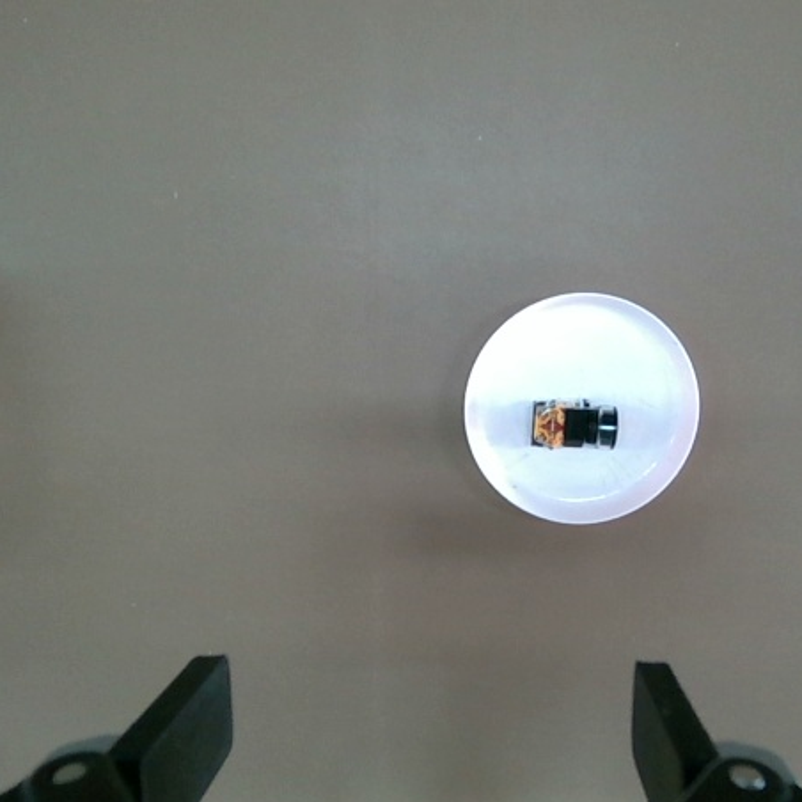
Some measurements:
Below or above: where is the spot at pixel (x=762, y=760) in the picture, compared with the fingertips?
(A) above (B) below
B
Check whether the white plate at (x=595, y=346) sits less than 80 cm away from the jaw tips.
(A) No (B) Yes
B
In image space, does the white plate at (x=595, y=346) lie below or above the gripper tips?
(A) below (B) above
B
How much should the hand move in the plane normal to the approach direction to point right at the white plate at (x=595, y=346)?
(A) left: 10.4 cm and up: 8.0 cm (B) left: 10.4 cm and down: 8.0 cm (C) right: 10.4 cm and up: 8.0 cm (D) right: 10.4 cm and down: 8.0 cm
C
